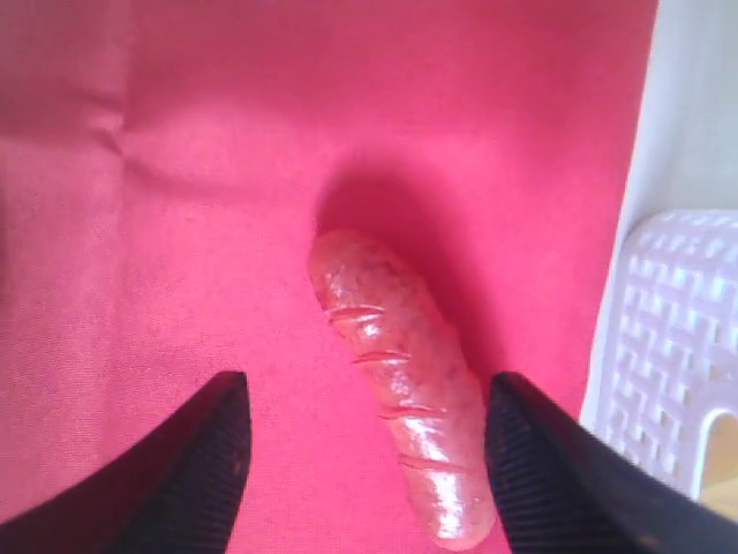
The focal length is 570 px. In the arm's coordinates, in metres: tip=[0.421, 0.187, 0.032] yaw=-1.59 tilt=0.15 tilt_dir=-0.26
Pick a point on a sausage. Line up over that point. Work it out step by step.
Sausage: at (375, 300)
Spot straight below the gripper: (368, 371)
Error right in the picture ~ 0.001 m
Error up in the picture ~ 0.018 m
Picture right, in the arm's axes = (cos(yaw), sin(yaw)) = (cos(-1.59), sin(-1.59)) = (-0.019, -1.000)
Picture up, in the arm's axes = (-sin(yaw), cos(yaw)) = (1.000, -0.019)
Move = error right * picture right + error up * picture up = 0.001 * (-0.019, -1.000) + 0.018 * (1.000, -0.019) = (0.018, -0.001) m
Goal = tip + move = (0.421, 0.187) + (0.018, -0.001) = (0.439, 0.186) m
Distance to move = sqrt(0.018**2 + (-0.001)**2) = 0.018 m
Lined up before the move (within 0.02 m)? 0.018 < 0.02, so yes
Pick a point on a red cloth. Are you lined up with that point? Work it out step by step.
Red cloth: at (182, 137)
Spot straight below the gripper: (368, 371)
Error right in the picture ~ -0.050 m
Error up in the picture ~ 0.055 m
Picture right, in the arm's axes = (cos(yaw), sin(yaw)) = (cos(-1.59), sin(-1.59)) = (-0.019, -1.000)
Picture up, in the arm's axes = (-sin(yaw), cos(yaw)) = (1.000, -0.019)
Move = error right * picture right + error up * picture up = -0.050 * (-0.019, -1.000) + 0.055 * (1.000, -0.019) = (0.056, 0.049) m
Goal = tip + move = (0.421, 0.187) + (0.056, 0.049) = (0.477, 0.236) m
Distance to move = sqrt(0.056**2 + 0.049**2) = 0.074 m
Lined up (within 0.02 m)? 0.074 >= 0.02, so no
